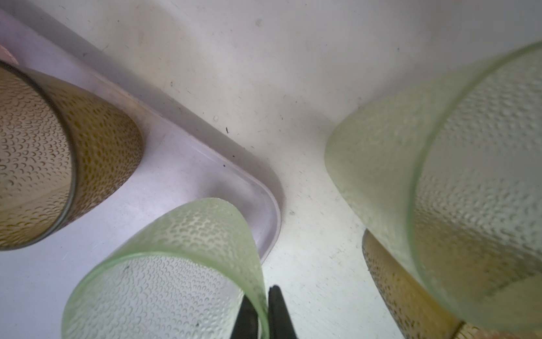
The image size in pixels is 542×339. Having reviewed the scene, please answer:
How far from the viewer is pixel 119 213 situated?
0.16 meters

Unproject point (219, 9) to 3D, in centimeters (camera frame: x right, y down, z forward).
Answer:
(-3.5, -10.1, 14.7)

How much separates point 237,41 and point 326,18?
6.4 cm

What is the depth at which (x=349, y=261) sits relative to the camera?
0.19 m

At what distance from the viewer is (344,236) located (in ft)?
0.60

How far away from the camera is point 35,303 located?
17.1 centimetres

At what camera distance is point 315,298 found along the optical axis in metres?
0.19

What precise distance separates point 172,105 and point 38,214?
94mm

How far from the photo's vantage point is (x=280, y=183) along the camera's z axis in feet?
0.56

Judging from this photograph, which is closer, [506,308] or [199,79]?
[506,308]

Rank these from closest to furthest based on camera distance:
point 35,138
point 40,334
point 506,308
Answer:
point 506,308, point 35,138, point 40,334

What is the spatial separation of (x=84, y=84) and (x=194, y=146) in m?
0.08

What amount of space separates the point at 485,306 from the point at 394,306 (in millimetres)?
61

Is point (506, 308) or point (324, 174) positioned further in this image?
point (324, 174)

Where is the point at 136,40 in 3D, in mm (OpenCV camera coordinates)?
(-93, -83, 147)

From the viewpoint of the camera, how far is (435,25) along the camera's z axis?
0.16 meters

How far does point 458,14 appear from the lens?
0.16 m
